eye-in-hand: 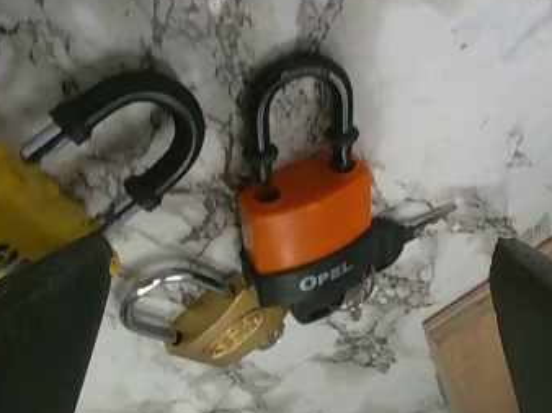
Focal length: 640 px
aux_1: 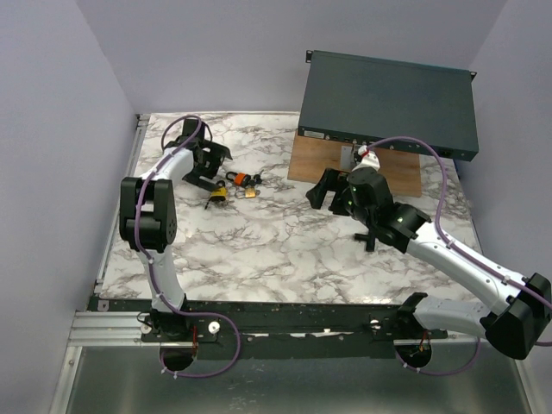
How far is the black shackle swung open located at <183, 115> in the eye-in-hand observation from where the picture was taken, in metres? about 0.161m
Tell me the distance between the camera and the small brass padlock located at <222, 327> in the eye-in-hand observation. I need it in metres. about 0.229m
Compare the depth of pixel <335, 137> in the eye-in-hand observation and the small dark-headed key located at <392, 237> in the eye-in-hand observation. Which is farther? the small dark-headed key located at <392, 237> in the eye-in-hand observation
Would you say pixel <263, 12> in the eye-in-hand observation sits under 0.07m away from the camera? no
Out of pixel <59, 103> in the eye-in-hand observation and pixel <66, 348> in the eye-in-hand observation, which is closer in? pixel <66, 348> in the eye-in-hand observation
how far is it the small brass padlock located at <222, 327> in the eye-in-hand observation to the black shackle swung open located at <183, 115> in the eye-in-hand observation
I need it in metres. about 0.095m
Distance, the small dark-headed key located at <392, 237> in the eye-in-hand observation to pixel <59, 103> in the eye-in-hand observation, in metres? about 0.141m
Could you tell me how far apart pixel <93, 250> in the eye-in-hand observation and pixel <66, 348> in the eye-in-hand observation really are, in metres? about 0.024m
